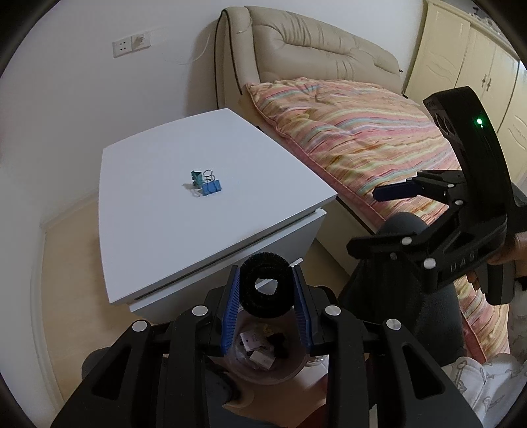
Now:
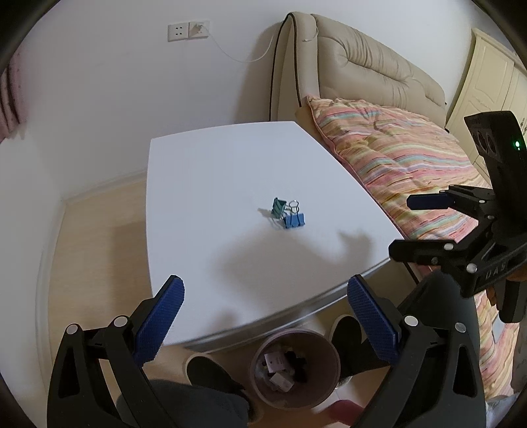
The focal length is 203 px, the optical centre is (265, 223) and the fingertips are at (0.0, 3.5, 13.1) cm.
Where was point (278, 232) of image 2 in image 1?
[197, 200]
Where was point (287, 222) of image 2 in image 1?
[205, 189]
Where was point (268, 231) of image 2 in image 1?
[189, 200]
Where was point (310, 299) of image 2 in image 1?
[225, 256]
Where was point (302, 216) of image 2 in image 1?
[218, 182]
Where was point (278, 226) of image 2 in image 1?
[198, 194]
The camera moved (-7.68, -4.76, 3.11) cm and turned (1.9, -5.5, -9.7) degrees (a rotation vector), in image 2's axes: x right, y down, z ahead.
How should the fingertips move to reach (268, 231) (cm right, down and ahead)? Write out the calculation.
Match in image 1: (189, 200)
Lens distortion: too large to triangulate
Estimated depth ≈ 24.4 cm
Right of the camera ≈ 0.3 cm
Down from the camera ≈ 1.1 cm
Offset = (right, down, depth) - fingertips = (0.3, 1.1, 24.4) - (0.0, 3.5, 13.1) = (0.3, -2.4, 11.3) cm
Would closing now pinch that exact spot? no
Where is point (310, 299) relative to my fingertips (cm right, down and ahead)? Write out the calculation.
Match in image 1: (225, 256)
Lens distortion: small
With the camera's turn undone = (225, 256) rotated by (-1.9, 5.5, 9.7) degrees = (239, 257)
Parallax in x = 239 - 310 = -71 px
Pixels from centre = 239 - 265 = -26 px
Depth = (focal length × move right - pixels from centre × move ahead) / parallax = (203 × (-7.68) - (-26) × 3.11) / (-71) = (-1559.04 - (-80.86)) / (-71) = -1478.18 / (-71) = 20.8 cm
Right of the camera ≈ 4.9 cm
Down from the camera ≈ 8.3 cm
Offset = (right, down, depth) - fingertips = (4.9, 8.3, 20.8) - (0.0, 3.5, 13.1) = (4.9, 4.8, 7.7) cm
Would closing now pinch that exact spot? no
